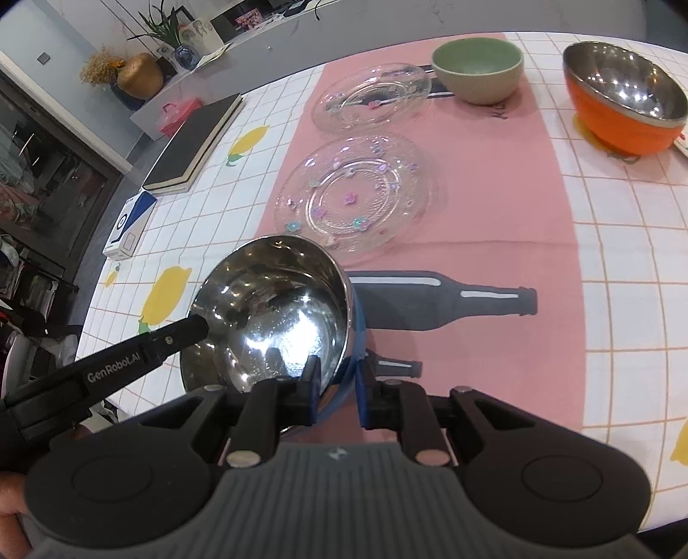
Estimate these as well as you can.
the spot at pixel (476, 334) distance from lens: 19.9 centimeters
depth difference (the spot at pixel (135, 242) farther than the spot at pixel (200, 348)): 27.6 centimeters
Distance (the spot at pixel (135, 242), the spot at pixel (81, 191)): 253.2 centimeters
point-to-point distance the spot at pixel (476, 334)–the spot at pixel (413, 145): 19.6 centimeters
measured distance the spot at pixel (434, 104) to the spot at pixel (200, 348): 33.0 centimeters
